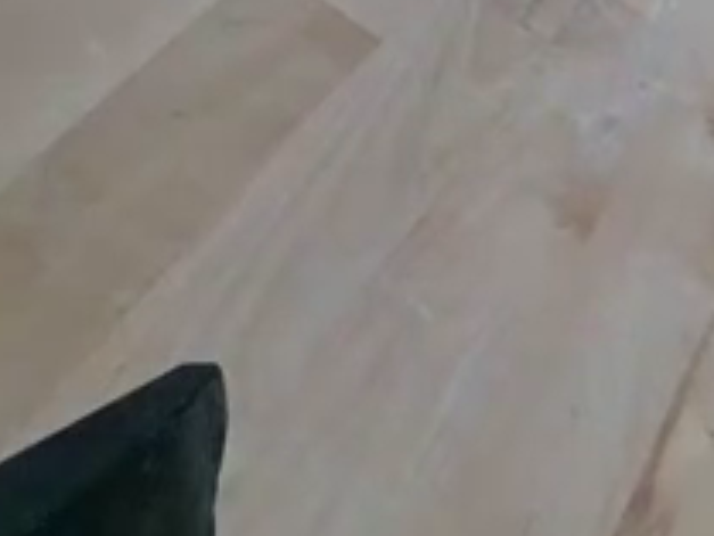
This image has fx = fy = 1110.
distance from camera to point (223,76)? (in cm) A rough figure will do.

About 34 centimeters.

Give me the range from the camera to point (275,179). (in cm) A rough figure will do.

About 33 centimeters from the camera.

I'd like the distance from the camera to point (626,298). (in cm) A rough figure will do.

About 34 centimeters from the camera.

How far away from the viewer does point (80,46) sit? (in cm) A rough figure will do.

Point (80,46) sits about 33 centimeters away.

